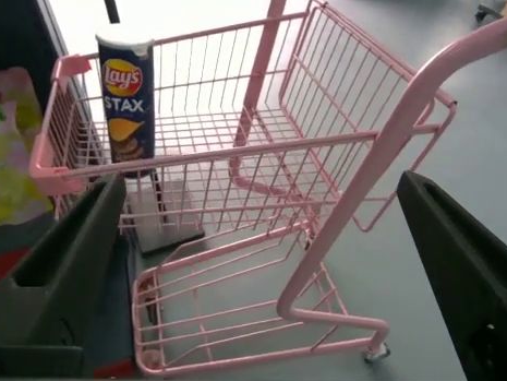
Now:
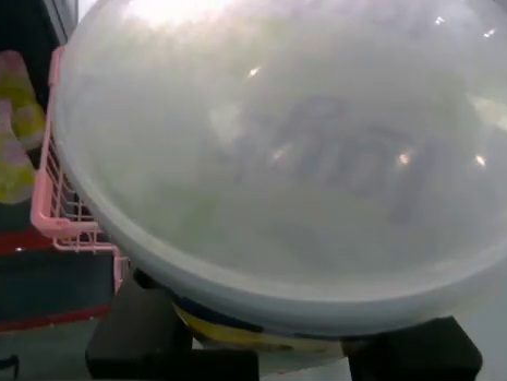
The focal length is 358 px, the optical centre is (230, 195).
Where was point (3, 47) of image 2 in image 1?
[11, 66]
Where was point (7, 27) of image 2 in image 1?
[13, 45]
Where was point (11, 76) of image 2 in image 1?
[18, 93]
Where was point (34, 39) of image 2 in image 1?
[38, 55]
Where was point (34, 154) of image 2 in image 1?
hidden
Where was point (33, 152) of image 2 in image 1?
hidden
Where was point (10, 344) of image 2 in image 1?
out of view
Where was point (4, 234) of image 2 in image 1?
[10, 252]
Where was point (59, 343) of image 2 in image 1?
out of view
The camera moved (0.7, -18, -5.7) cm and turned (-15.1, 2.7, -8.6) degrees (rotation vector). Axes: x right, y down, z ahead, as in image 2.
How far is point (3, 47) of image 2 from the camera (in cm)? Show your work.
Same point in image 1: (11, 66)
Lens distortion: small
Corrected for the turn = (11, 66) rotated by (15.1, -2.7, 8.6) degrees = (-18, -103)
Parallax in y = -103 − 47 = -150 px
Pixels from centre = -103 − 195 = -298 px
Depth = (focal length × move down − pixels from centre × move ahead) / parallax = (358 × (-18) − (-298) × (-5.7)) / (-150) = (-6444 − 1698.6) / (-150) = -8142.6 / (-150) = 54.3 cm
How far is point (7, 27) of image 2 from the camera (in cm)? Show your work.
Same point in image 1: (13, 45)
Lens distortion: small
Corrected for the turn = (13, 45) rotated by (15.1, -2.7, 8.6) degrees = (-16, -133)
Parallax in y = -133 − 27 = -160 px
Pixels from centre = -133 − 195 = -328 px
Depth = (focal length × move down − pixels from centre × move ahead) / parallax = (358 × (-18) − (-328) × (-5.7)) / (-160) = (-6444 − 1869.6) / (-160) = -8313.6 / (-160) = 52.0 cm
